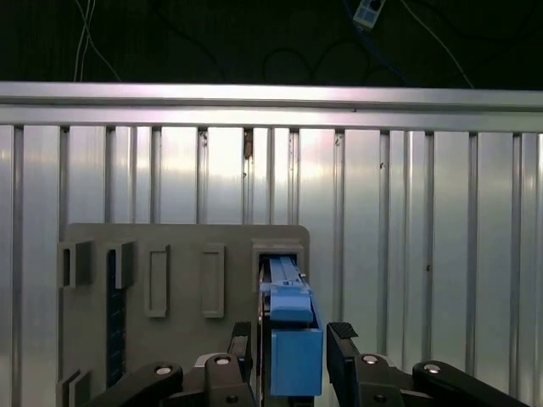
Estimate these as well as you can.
How far is pixel (542, 308) located from pixel (143, 52)?
(1) 76.1 centimeters (2) 199.1 centimeters (3) 123.1 centimeters
(3)
What is the distance between the camera and pixel (198, 177)?
(1) 29.6 centimeters (2) 19.6 centimeters
(1)
What's the distance from my viewpoint to pixel (351, 236)?
(1) 238.1 centimeters (2) 29.6 centimeters (3) 118.8 centimeters (4) 59.3 centimeters
(2)
